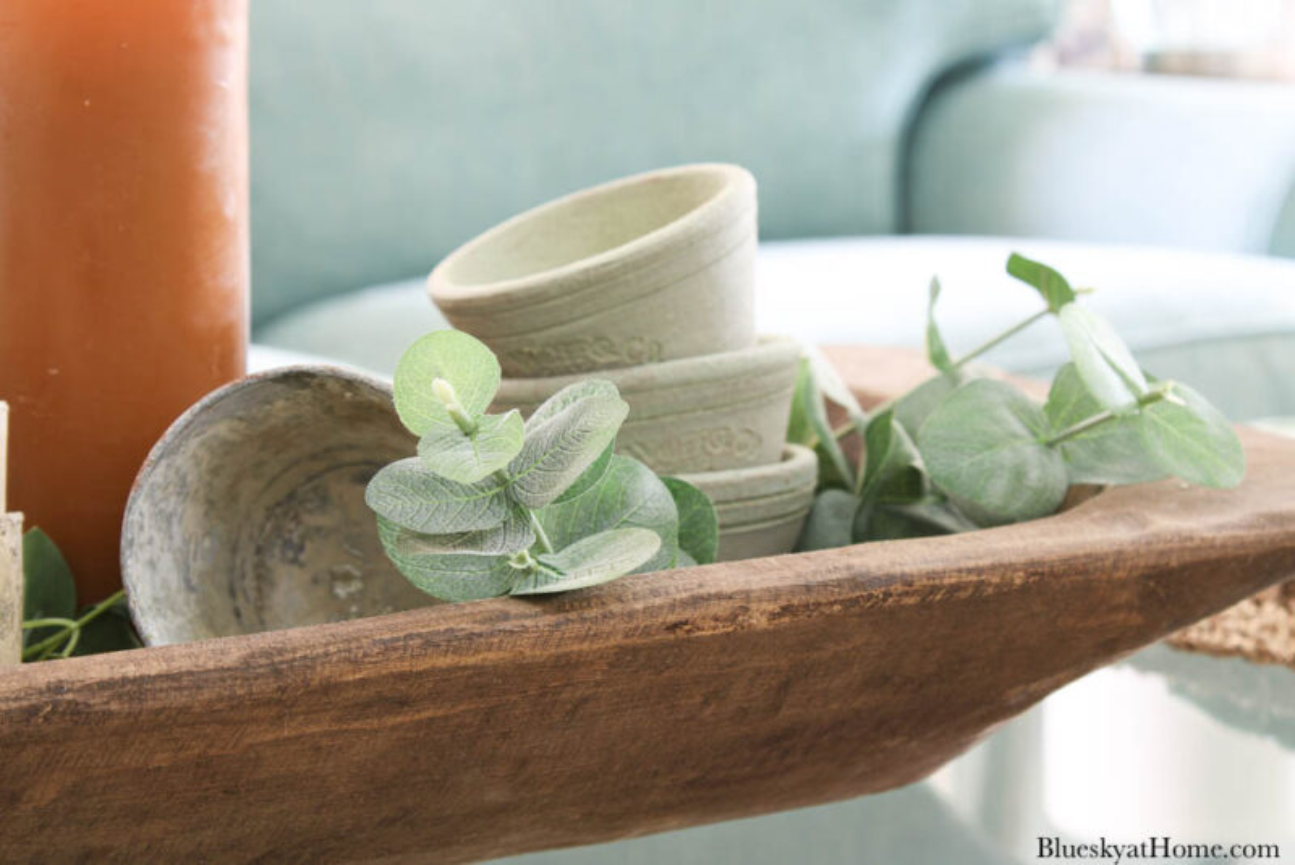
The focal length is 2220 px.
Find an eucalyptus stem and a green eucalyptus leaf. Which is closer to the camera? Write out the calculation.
Eucalyptus stem: pixel (954, 366), depth ≈ 76.8 cm
Green eucalyptus leaf: pixel (993, 454), depth ≈ 68.9 cm
Compare the depths: 68.9 < 76.8
Closer to the camera: green eucalyptus leaf
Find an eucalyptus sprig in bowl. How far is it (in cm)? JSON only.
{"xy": [1002, 433], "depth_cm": 69.3}
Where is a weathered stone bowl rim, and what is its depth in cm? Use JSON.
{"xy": [185, 431], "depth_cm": 61.4}
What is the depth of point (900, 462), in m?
0.730
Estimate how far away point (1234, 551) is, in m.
0.650
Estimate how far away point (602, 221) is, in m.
0.775
